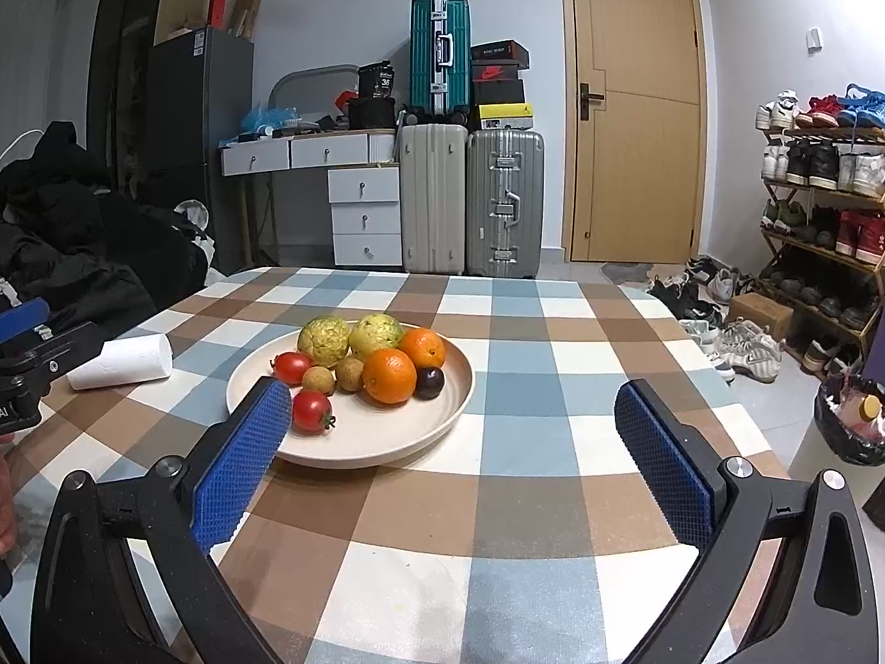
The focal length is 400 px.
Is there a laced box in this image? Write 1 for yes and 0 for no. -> 0
Can the camera see the table right now? Write 1 for yes and 0 for no. -> 1
width of the fruit at (370, 359) (mm)? Roughly is fine. Don't use digits. -> forty-one millimetres
Where in the image can you see a tomato? -> (311, 411)
